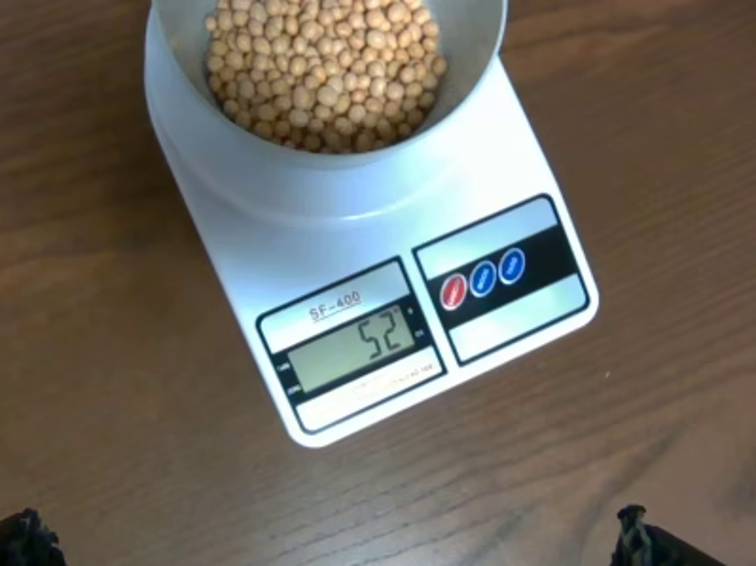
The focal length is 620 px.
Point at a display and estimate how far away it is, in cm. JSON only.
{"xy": [370, 339], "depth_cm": 26.3}
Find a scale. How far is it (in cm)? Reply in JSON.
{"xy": [400, 264], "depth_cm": 26.4}
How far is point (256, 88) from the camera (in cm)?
23.0
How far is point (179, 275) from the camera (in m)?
0.276
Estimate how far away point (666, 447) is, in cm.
29.0
